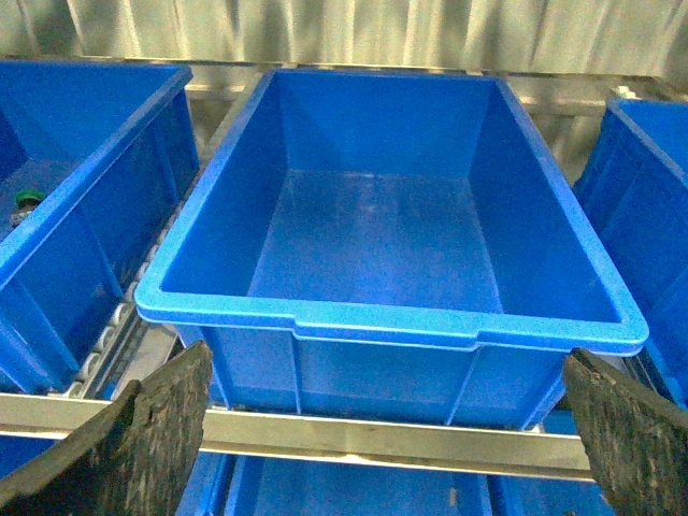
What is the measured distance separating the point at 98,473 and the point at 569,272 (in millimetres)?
369

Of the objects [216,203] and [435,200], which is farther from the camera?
[435,200]

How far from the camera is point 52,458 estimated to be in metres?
0.06

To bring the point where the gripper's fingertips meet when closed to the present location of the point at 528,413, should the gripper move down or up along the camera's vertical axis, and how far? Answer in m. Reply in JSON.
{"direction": "down", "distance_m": 0.102}

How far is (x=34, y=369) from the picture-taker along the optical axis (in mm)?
375

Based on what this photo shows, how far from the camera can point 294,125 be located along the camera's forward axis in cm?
70.5

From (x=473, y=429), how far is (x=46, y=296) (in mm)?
393

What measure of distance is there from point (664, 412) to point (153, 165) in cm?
60.6

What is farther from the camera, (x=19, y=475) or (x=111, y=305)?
(x=111, y=305)

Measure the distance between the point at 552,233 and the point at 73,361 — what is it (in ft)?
1.55

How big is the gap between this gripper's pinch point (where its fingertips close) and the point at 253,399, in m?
0.32

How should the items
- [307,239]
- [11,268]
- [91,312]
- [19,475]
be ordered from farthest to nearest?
1. [307,239]
2. [91,312]
3. [11,268]
4. [19,475]

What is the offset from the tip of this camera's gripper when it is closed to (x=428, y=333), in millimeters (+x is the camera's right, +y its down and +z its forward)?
(43, 21, 166)

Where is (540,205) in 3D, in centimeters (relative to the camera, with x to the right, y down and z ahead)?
(19.6, -6.0, 42.9)

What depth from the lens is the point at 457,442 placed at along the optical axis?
0.37 metres

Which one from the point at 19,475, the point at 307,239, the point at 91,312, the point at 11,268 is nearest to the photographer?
the point at 19,475

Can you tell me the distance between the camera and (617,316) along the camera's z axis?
0.28 m

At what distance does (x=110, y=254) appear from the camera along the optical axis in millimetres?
474

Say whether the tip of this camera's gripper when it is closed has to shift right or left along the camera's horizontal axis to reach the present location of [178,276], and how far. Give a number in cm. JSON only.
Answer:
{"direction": "left", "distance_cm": 13.8}

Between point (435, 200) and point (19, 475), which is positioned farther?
point (435, 200)

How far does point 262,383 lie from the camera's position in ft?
1.20

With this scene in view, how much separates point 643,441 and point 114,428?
0.305 feet

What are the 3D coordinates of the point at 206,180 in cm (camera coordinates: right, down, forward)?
(-13.2, -8.1, 41.0)

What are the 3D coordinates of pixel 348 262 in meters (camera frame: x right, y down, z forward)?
(0.006, -0.003, 0.580)

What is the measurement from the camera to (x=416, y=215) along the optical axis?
0.66m

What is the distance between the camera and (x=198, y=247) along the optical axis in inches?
14.82

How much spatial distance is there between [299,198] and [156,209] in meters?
0.22
